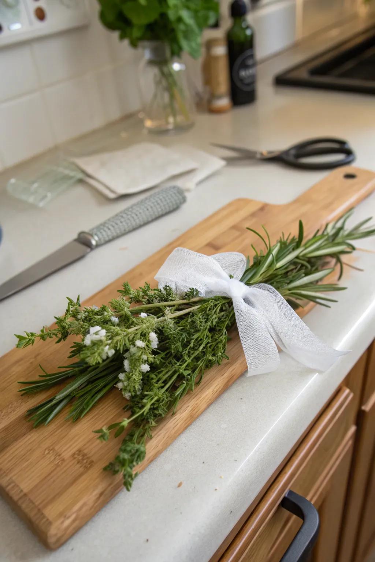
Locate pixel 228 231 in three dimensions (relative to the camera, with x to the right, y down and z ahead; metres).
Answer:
(0.06, -0.07, 0.69)

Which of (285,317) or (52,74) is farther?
(52,74)

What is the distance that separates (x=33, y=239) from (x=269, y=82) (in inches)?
34.6

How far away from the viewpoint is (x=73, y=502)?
378 millimetres

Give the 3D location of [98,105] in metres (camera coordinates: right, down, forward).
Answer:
(-0.21, -0.42, 1.14)

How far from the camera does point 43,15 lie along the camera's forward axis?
0.94 meters

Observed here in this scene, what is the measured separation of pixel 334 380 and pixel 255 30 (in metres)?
1.23

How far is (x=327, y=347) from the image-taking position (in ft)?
1.58

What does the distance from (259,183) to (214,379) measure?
0.48 m

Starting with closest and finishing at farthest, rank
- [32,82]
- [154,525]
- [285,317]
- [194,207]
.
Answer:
[154,525] → [285,317] → [194,207] → [32,82]

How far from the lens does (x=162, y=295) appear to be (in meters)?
0.49

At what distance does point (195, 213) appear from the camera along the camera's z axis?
0.79m

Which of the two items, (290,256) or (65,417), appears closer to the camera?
(65,417)

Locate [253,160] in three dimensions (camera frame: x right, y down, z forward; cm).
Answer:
(13, -24, 95)

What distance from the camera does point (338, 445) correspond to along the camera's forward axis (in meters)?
0.66

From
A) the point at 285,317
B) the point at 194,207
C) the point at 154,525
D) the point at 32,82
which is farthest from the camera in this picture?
the point at 32,82

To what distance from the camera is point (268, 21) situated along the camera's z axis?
1445mm

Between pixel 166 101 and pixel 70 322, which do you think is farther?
pixel 166 101

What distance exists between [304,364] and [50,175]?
0.64 meters

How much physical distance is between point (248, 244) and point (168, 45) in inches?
23.2

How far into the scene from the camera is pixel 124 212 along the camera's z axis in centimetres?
75

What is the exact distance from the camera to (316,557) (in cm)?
75

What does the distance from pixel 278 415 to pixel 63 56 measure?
897 mm
